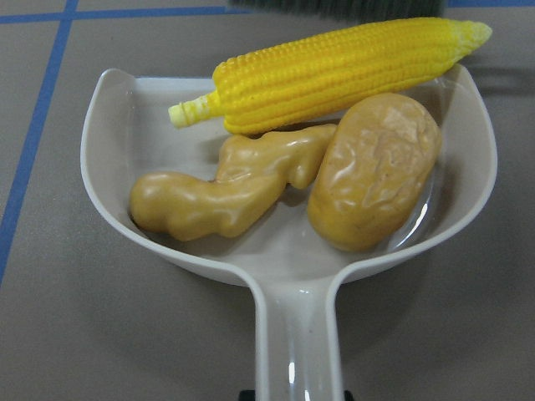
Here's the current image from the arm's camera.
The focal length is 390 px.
the corn at pixel [298, 81] broader than 0.07 m
(yes/no)
No.

The corn at pixel [298, 81] — how long is it in m?
0.209

camera to the corn at pixel [298, 81] distance pls
Measure in m.
0.220

